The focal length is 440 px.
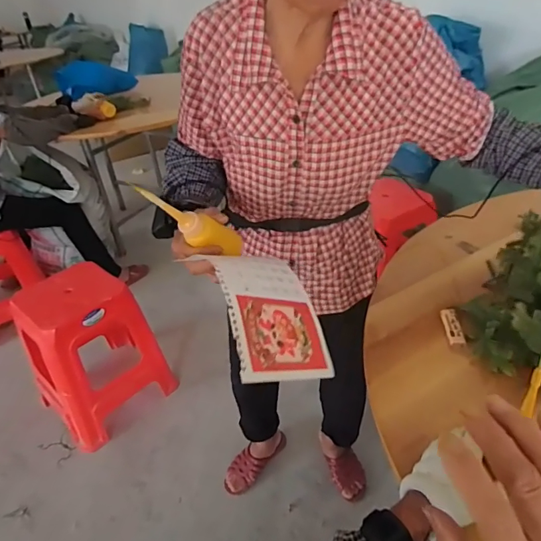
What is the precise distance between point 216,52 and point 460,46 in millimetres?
1534

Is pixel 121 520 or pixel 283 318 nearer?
pixel 283 318

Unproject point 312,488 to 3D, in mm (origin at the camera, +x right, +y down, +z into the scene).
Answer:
(119, 614, 1244)

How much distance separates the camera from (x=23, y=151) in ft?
6.806

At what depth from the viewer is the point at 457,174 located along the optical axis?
1.703m

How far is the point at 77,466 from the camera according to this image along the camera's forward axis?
137.9cm

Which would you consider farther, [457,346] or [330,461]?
[330,461]

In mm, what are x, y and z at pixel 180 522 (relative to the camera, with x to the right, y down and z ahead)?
(-243, 684, 1207)

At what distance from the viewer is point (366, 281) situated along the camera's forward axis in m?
0.856

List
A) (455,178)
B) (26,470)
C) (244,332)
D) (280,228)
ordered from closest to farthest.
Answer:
(244,332) < (280,228) < (26,470) < (455,178)

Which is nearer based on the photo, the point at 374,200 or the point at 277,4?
the point at 277,4

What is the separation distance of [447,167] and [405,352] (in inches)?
53.34

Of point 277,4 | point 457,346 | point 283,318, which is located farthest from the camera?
point 457,346

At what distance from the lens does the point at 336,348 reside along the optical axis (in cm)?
122.4

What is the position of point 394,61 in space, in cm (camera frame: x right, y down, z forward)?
(17.6, -29.6, 62.3)

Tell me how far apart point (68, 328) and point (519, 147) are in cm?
119.2

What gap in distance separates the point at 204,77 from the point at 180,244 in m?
0.253

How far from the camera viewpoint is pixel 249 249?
838 mm

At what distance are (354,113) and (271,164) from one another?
144mm

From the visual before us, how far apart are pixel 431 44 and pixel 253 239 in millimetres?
422

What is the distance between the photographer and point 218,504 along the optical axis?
1239 mm

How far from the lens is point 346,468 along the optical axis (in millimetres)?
1268

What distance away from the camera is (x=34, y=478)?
1.329 metres
